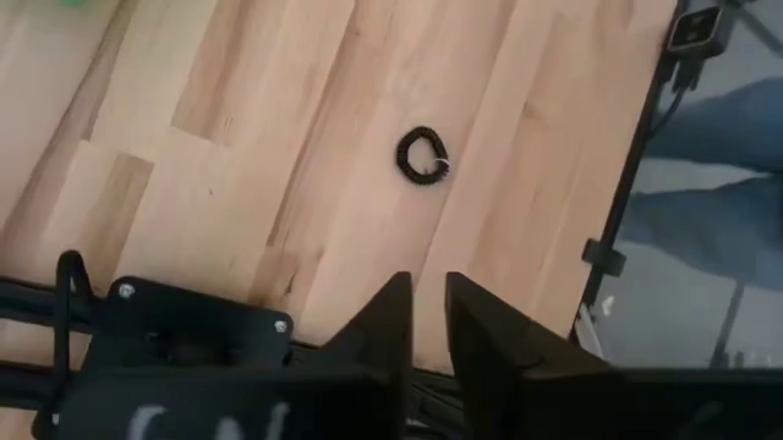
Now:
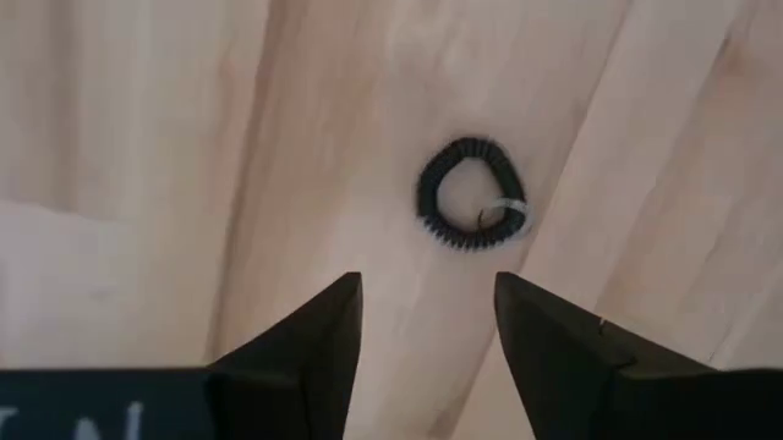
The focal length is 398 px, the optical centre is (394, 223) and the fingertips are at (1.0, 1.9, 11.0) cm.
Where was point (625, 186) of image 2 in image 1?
[493, 162]
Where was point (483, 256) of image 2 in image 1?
[428, 190]
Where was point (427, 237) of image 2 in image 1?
[400, 177]
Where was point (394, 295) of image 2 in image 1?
[381, 208]
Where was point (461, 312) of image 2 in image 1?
[416, 223]
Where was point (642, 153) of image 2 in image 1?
[498, 148]
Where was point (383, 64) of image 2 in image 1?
[384, 88]
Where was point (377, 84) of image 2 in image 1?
[381, 97]
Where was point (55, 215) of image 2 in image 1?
[196, 140]
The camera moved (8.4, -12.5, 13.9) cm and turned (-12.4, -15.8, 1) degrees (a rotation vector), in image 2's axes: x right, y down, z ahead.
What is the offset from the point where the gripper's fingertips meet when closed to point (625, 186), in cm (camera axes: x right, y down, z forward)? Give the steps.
Match in image 1: (493, 162)
Lens distortion: small
With the camera's turn undone = (493, 162) rotated by (12.4, 15.8, -1) degrees = (631, 52)
Disparity in y = 52 − 186 = -134 px
Pixels from centre = 52 − 223 = -171 px
Depth = (focal length × move down − pixels from centre × move ahead) ÷ disparity = (398 × (-12.5) − (-171) × 13.9) ÷ (-134) = (-4975 − (-2376.9)) ÷ (-134) = -2598.1 ÷ (-134) = 19.4 cm
Right of the camera = (x − centre x) × depth ÷ focal length = (625 − 394) × 19.4 ÷ 398 = 11.3 cm
Down from the camera = (y − centre y) × depth ÷ focal length = (186 − 223) × 19.4 ÷ 398 = -1.8 cm
From the fingertips = (right, down, depth) − fingertips = (11.3, -1.8, 19.4) − (1.0, 1.9, 11.0) = (10.3, -3.7, 8.4) cm
If I closed now, would that point be between the fingertips? no
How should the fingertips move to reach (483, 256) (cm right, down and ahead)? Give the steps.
Match in image 1: (428, 190)
Lens distortion: small
With the camera's turn undone = (428, 190) rotated by (12.4, 15.8, -1) degrees = (548, 93)
Disparity in y = 93 − 256 = -163 px
Pixels from centre = 93 − 223 = -130 px
Depth = (focal length × move down − pixels from centre × move ahead) ÷ disparity = (398 × (-12.5) − (-130) × 13.9) ÷ (-163) = (-4975 − (-1807)) ÷ (-163) = -3168 ÷ (-163) = 19.4 cm
Right of the camera = (x − centre x) × depth ÷ focal length = (483 − 394) × 19.4 ÷ 398 = 4.3 cm
Down from the camera = (y − centre y) × depth ÷ focal length = (256 − 223) × 19.4 ÷ 398 = 1.6 cm
From the fingertips = (right, down, depth) − fingertips = (4.3, 1.6, 19.4) − (1.0, 1.9, 11.0) = (3.3, -0.3, 8.4) cm
If I closed now, would that point be between the fingertips? no
